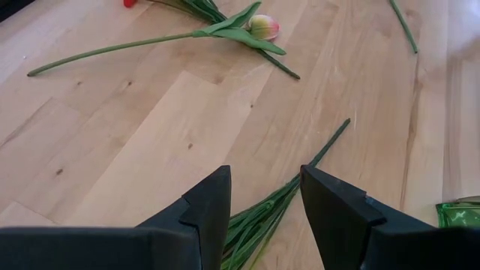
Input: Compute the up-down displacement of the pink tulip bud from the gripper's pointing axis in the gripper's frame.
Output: Up: 8 cm
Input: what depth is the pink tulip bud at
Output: Approx. 31 cm
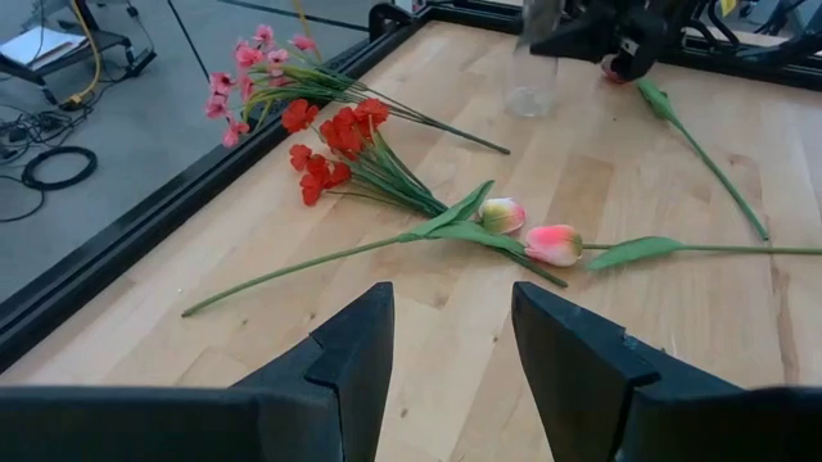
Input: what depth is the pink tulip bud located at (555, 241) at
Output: Approx. 33 cm
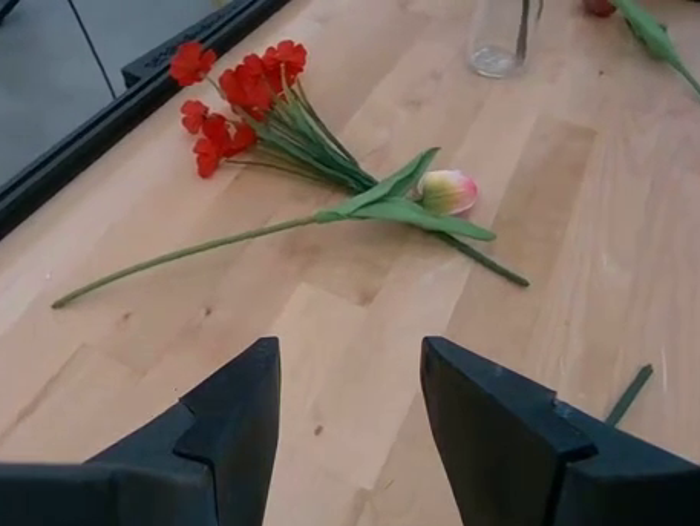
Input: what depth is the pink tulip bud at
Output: Approx. 33 cm
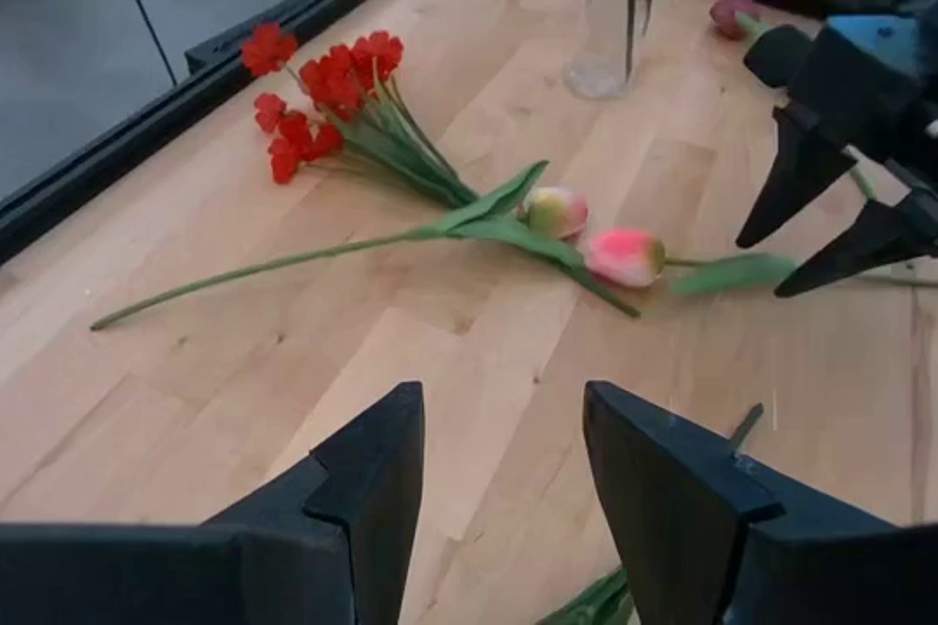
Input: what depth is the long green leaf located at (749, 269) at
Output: Approx. 35 cm
